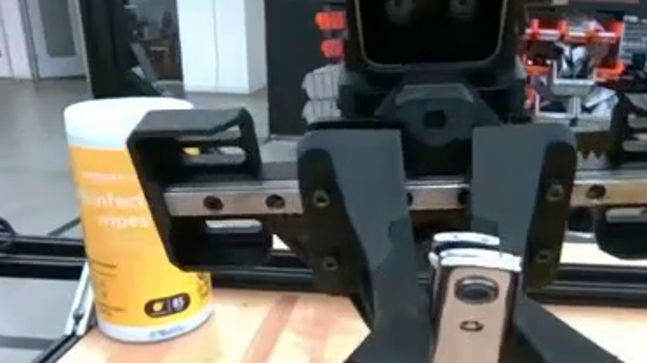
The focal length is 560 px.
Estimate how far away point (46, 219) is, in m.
2.774
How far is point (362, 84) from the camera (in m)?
0.178
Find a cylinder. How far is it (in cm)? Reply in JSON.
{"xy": [152, 297], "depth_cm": 50.7}
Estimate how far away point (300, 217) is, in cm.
19.0
